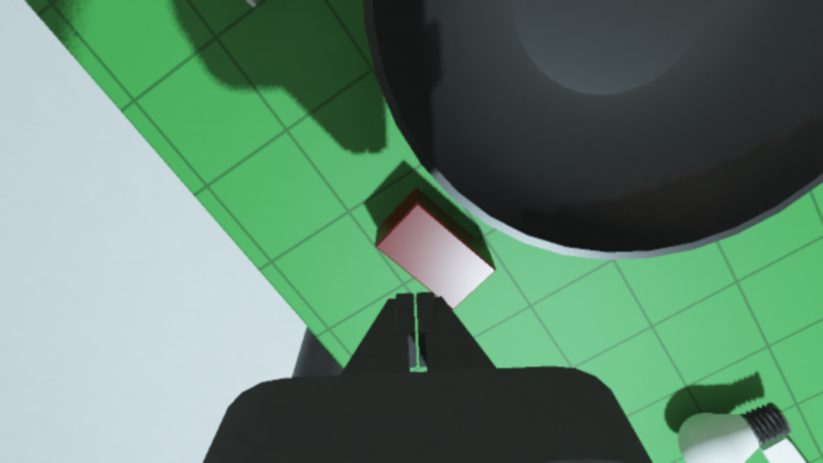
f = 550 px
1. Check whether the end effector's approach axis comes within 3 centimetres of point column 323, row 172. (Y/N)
N
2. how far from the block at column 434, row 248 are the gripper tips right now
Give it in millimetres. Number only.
49
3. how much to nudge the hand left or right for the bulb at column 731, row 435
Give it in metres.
0.156 right
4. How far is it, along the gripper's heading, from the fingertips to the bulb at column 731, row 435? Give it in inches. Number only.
1.9
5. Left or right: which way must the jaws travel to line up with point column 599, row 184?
right
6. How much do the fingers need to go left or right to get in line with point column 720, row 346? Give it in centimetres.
15.6 right
